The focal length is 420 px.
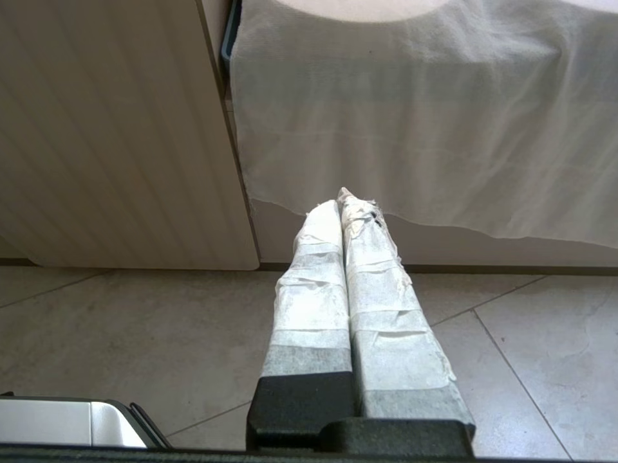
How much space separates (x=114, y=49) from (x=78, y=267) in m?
0.56

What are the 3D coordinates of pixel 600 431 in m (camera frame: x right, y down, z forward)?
(0.441, 0.303, 0.615)

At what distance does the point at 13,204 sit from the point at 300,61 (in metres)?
0.47

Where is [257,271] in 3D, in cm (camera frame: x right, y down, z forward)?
(-9.8, 7.5, 77.0)

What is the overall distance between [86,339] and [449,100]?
68.4 centimetres

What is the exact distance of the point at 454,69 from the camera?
38.9cm

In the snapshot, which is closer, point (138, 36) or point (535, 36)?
point (138, 36)

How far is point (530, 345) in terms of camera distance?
0.68 metres

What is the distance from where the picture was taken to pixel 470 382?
65.6 cm

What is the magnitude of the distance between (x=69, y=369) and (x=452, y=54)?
73.2 cm

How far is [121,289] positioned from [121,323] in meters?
0.07

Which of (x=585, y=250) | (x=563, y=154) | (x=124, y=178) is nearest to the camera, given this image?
(x=563, y=154)

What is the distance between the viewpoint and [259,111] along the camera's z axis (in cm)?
43.4

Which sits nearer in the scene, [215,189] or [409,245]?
[215,189]

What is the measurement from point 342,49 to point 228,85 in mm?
120

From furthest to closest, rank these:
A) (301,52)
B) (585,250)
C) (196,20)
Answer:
(585,250) > (301,52) > (196,20)

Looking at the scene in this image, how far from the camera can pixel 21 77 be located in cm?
39.1

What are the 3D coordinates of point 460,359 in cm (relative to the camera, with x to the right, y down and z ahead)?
(24.9, 21.1, 67.5)

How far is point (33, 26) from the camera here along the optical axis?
13.59 inches

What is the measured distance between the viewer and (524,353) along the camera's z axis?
676mm

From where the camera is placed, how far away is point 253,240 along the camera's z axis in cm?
63.9

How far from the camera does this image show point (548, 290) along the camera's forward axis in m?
0.73

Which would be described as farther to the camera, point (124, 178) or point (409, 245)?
point (409, 245)
